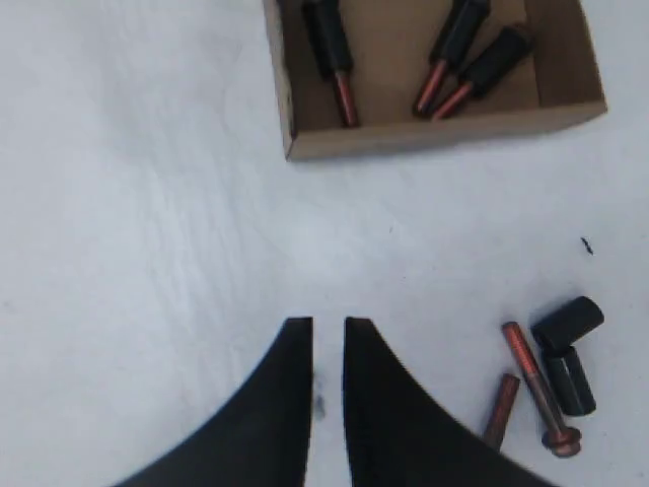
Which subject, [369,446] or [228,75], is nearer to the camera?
[369,446]

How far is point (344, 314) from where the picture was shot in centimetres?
25.4

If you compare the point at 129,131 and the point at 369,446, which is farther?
the point at 129,131

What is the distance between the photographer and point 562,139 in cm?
29.2

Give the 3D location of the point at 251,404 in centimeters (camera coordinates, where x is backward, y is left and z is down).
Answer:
(-7.9, 1.1, 2.9)

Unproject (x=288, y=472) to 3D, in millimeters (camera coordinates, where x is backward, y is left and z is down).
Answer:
(-63, 5, 31)

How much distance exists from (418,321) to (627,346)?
121 mm

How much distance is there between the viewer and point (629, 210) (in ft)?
0.961

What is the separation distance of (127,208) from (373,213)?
123 millimetres

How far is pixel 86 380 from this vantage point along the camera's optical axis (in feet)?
0.760

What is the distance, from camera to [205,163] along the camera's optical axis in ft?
0.826

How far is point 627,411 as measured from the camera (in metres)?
0.274

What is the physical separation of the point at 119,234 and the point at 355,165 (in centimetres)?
12.3

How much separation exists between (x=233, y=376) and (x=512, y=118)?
0.603 ft

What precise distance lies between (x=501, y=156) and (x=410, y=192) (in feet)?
0.194

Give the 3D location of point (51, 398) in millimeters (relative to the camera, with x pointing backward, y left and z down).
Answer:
(-228, 124, 80)

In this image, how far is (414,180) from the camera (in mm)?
272

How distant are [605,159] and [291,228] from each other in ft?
0.622

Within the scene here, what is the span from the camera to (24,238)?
0.236m

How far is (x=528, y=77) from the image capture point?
0.297 metres
